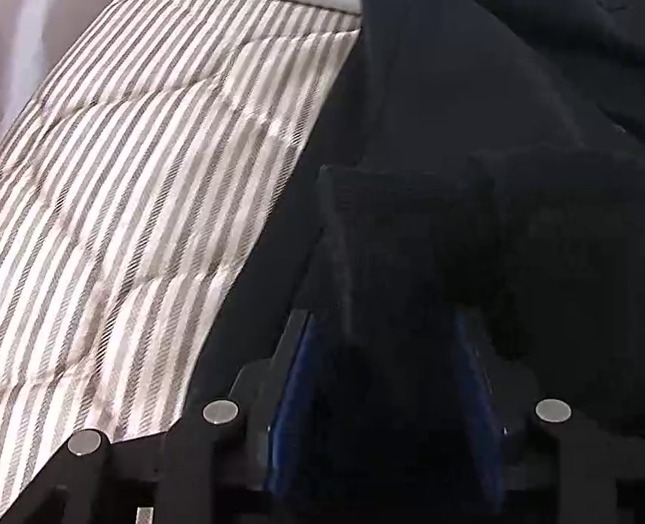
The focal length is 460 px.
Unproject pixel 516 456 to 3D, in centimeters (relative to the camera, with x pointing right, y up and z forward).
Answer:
(3.3, -3.6, 7.2)

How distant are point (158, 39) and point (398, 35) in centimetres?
13.5

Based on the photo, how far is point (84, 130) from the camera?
0.198m

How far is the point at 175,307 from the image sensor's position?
16.9 cm

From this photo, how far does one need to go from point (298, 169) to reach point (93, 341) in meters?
0.106

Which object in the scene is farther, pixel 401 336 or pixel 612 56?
pixel 612 56

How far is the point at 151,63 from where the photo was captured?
0.725 ft

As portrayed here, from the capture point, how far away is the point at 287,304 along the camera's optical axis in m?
0.148

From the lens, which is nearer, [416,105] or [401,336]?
[401,336]

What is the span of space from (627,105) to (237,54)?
0.232 meters

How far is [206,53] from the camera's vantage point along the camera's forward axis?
0.228m

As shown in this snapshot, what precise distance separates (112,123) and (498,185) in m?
0.177

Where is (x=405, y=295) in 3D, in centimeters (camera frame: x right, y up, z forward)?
(2.3, -1.0, 12.8)

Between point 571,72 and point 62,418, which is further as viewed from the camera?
point 571,72

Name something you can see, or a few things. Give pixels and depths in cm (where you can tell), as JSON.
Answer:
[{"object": "sleeve", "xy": [431, 226]}, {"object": "striped bed", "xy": [114, 211], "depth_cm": 18.2}]

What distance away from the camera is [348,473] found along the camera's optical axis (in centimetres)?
12.0

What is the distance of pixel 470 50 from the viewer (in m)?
0.195

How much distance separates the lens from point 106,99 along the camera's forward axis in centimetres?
20.9
